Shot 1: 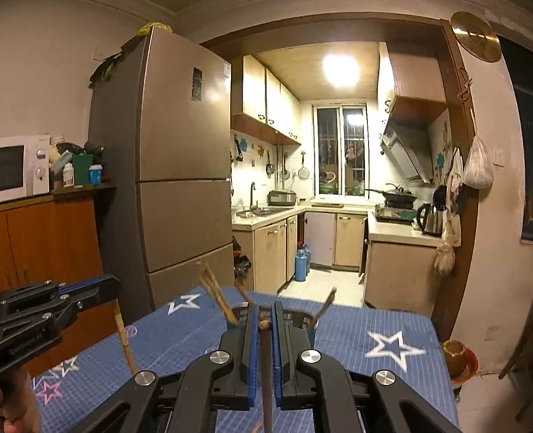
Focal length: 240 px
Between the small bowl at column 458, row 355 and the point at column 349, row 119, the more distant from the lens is the point at column 349, row 119.
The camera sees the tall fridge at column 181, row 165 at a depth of thirty-eight inches.
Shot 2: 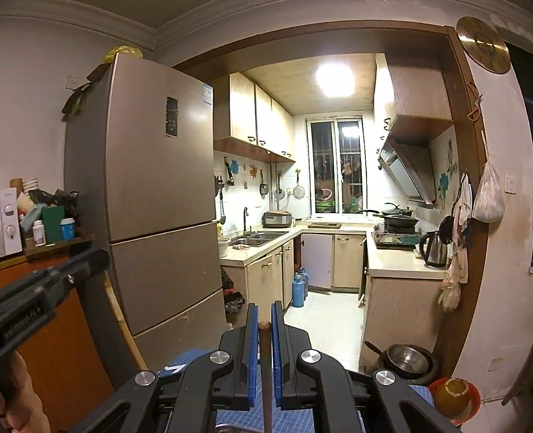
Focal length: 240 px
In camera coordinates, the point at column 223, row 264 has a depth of sixty-five inches.
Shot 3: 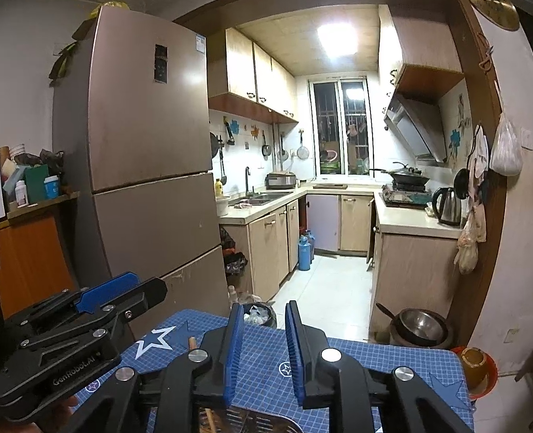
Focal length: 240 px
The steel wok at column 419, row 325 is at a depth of forty-two inches.
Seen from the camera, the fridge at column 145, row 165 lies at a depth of thirty inches.
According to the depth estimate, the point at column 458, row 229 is forty inches from the camera.
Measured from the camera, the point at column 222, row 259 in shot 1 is forty-nine inches away.
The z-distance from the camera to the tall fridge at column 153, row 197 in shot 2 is thirty-three inches.
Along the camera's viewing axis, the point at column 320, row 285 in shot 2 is one hundred fourteen inches out.
